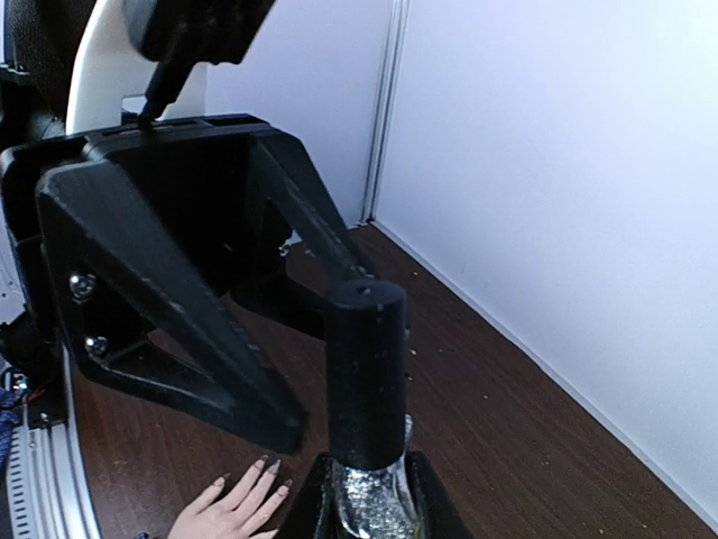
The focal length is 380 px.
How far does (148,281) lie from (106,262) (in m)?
0.011

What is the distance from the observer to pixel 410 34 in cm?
69.5

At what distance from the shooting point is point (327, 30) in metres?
0.632

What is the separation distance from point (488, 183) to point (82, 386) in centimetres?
76.0

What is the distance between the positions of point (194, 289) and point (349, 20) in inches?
29.71

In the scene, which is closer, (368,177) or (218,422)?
(218,422)

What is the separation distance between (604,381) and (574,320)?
121 millimetres

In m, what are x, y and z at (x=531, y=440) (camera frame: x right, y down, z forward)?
(0.248, 0.258, 0.489)

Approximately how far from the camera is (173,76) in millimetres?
87

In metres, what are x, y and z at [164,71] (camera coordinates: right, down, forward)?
(-0.054, -0.053, 0.084)

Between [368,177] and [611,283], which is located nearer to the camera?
[611,283]

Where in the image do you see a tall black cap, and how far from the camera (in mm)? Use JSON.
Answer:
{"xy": [364, 372], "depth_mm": 64}

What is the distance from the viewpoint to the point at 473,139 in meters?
0.655

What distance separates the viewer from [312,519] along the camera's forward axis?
0.060m

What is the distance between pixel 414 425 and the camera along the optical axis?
0.500 m

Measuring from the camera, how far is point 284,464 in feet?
1.398

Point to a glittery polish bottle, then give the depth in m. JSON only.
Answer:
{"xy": [376, 506], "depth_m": 0.064}

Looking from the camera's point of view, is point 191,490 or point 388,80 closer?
point 191,490

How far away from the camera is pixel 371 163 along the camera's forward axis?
88.6 cm
